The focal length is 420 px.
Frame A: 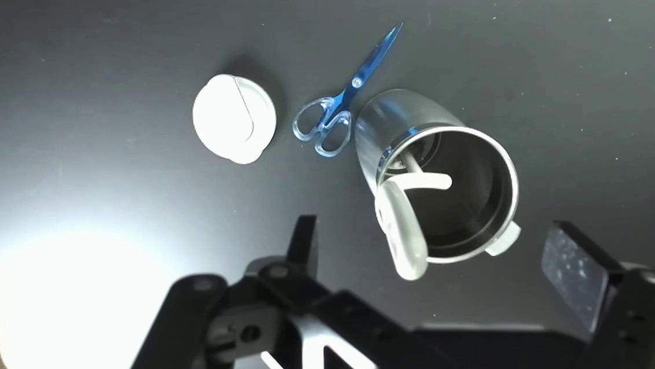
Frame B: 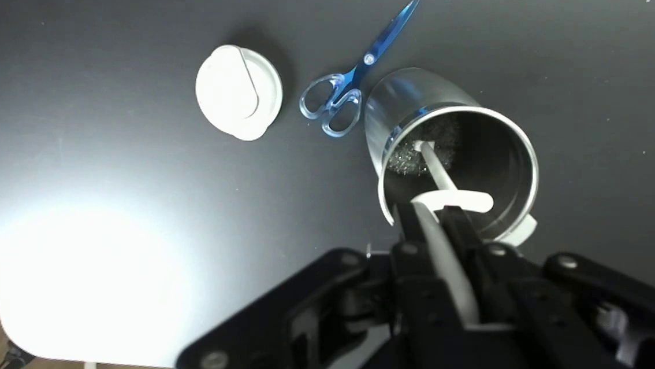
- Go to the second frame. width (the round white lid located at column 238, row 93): 9 centimeters
